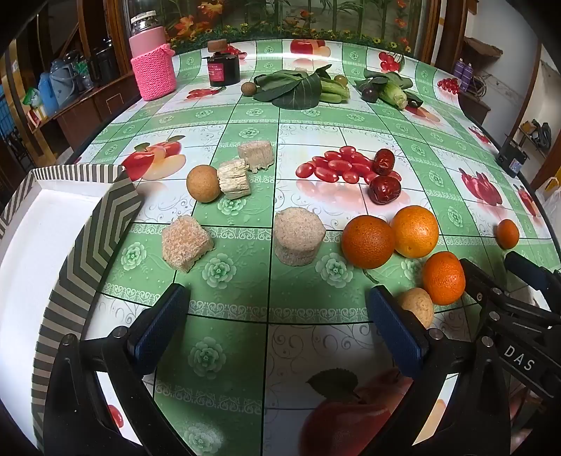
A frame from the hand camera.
Prompt: Work out how far the point at x=246, y=286 is from the camera's viewpoint.
Response: Maybe 11.7 cm.

Prompt: In this photo, does the point at x=341, y=52 lie less than 70 cm from the point the shot was taken from? Reply YES or NO.
Response: YES

Prompt: Which of these is closer to the viewer: the point at x=355, y=51 or the point at x=318, y=141?
Response: The point at x=318, y=141 is nearer the lens.

Prompt: Can you see whether the point at x=275, y=315 or the point at x=211, y=233 is farther from the camera?
Response: It would be the point at x=211, y=233.

